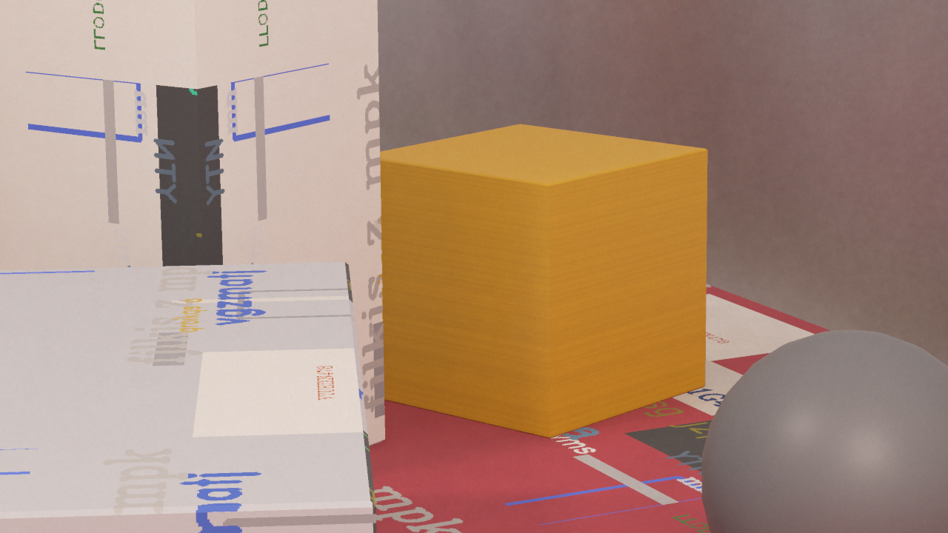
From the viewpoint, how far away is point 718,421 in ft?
1.647

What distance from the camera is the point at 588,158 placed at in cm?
65.7

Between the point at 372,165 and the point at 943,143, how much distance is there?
22.6cm

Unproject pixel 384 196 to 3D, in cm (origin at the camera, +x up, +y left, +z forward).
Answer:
(1.8, 2.3, 66.1)

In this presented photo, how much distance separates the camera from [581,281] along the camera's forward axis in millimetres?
638

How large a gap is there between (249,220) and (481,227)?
7.6 centimetres

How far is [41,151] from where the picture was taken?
23.40 inches

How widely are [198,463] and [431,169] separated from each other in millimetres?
245

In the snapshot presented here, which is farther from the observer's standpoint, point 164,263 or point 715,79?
point 715,79

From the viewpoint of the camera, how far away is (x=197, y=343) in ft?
1.595

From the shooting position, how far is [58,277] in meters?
0.542

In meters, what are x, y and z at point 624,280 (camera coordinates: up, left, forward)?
(-0.004, -0.037, 0.651)

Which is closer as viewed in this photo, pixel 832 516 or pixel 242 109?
pixel 832 516

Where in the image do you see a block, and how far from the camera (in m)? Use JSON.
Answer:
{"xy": [543, 276], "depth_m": 0.630}

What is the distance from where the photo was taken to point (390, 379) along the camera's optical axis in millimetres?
670

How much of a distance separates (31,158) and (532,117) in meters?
0.435

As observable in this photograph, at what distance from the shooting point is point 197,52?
22.16 inches

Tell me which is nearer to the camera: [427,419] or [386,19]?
[427,419]
